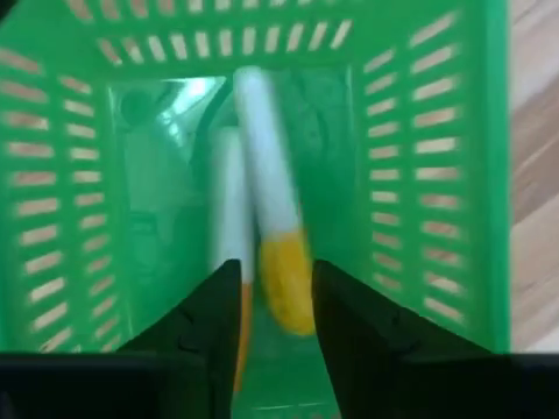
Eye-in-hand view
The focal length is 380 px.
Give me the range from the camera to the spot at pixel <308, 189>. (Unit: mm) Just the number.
138
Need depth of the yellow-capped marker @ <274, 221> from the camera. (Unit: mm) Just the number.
113
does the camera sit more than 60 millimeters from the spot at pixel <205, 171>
yes
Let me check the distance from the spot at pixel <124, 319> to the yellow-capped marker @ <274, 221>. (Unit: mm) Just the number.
70
